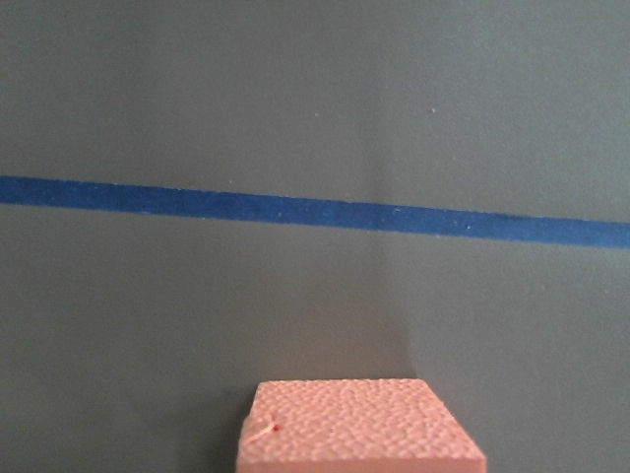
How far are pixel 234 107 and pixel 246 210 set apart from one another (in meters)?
0.04

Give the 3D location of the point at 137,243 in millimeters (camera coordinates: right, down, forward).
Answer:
(-63, 2, 161)

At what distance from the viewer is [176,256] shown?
16.2cm

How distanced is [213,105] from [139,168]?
0.112 ft

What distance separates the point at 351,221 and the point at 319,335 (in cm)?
4.3

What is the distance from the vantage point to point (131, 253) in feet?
0.53

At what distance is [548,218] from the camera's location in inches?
6.63

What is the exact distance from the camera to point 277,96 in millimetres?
164

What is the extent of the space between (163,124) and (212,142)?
18 millimetres

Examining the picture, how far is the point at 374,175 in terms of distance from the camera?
0.542 ft

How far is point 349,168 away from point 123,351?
10.3 centimetres

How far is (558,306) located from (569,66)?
0.294ft

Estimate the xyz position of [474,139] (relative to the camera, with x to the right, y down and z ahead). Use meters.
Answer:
(0.059, -0.036, 0.168)

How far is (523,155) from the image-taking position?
6.64 inches

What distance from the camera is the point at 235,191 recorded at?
16.2 cm

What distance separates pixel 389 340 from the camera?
0.17 meters

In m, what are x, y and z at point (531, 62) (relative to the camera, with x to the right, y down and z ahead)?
(0.080, -0.065, 0.169)

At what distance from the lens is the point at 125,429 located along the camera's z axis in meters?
0.16
